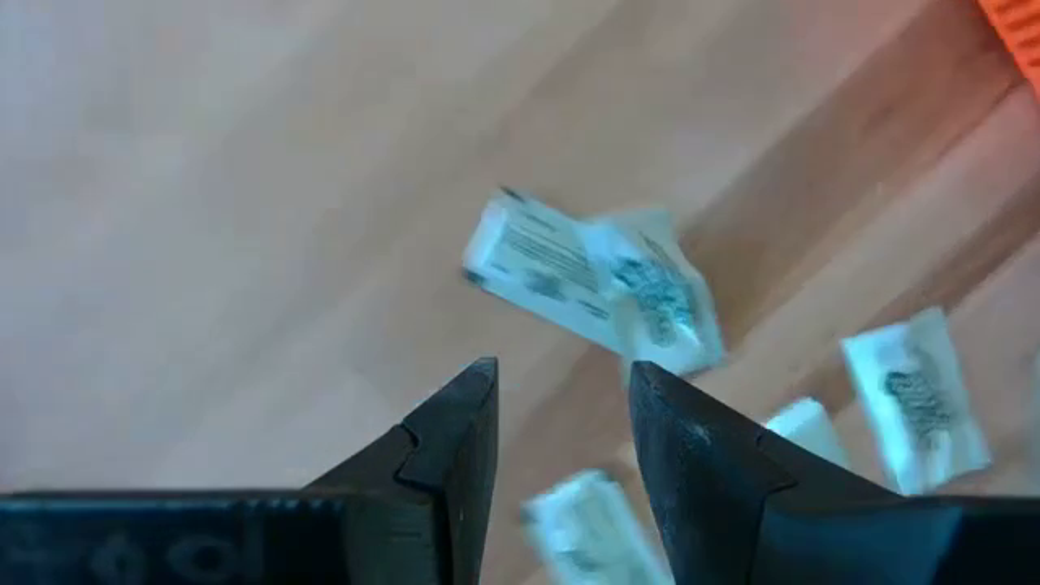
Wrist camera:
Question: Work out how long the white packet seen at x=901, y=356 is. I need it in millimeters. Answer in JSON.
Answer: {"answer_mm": 62}

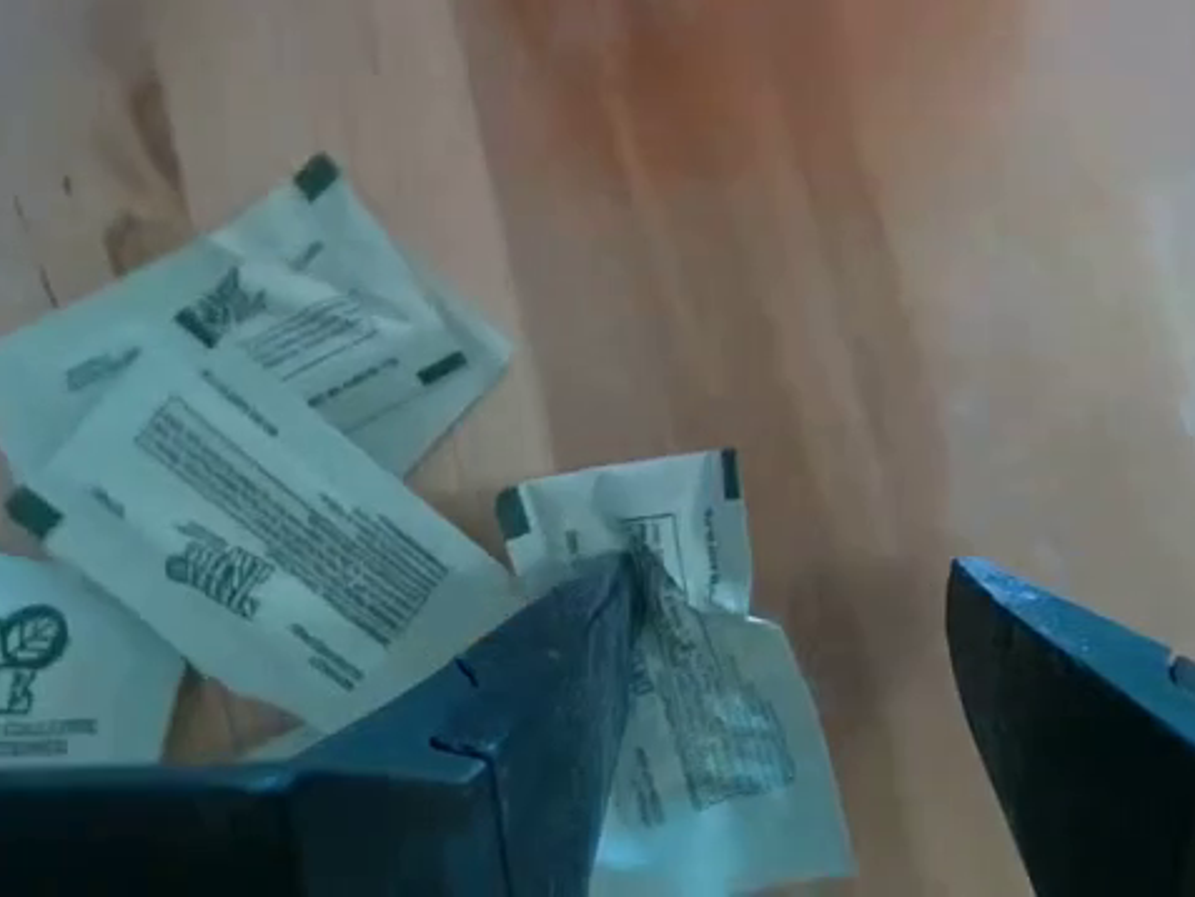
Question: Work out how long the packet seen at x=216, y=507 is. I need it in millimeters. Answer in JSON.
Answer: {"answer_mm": 55}

